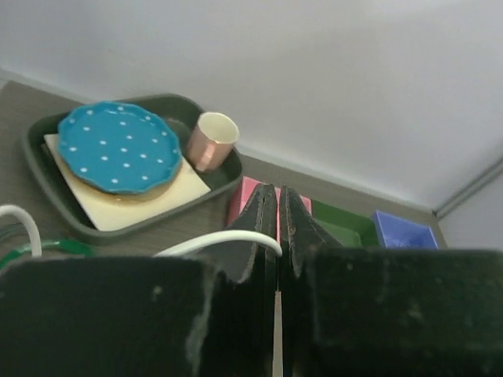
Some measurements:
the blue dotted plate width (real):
19.2 centimeters.
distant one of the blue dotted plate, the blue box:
The blue box.
